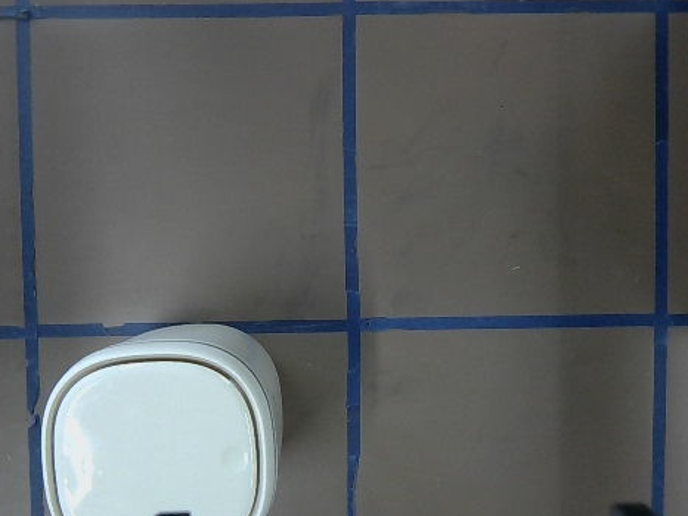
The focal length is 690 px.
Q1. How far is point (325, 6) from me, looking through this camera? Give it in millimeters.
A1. I'd estimate 507 millimeters.

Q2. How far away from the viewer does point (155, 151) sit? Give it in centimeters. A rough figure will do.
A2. About 51 centimeters from the camera.

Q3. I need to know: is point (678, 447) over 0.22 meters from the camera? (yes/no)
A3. yes

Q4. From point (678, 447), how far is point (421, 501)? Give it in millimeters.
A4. Around 202 millimeters, point to point.

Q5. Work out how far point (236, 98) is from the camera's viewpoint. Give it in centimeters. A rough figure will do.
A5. Maybe 51 centimeters.

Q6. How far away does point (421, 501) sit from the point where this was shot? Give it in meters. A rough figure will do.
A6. 0.52 meters, roughly.

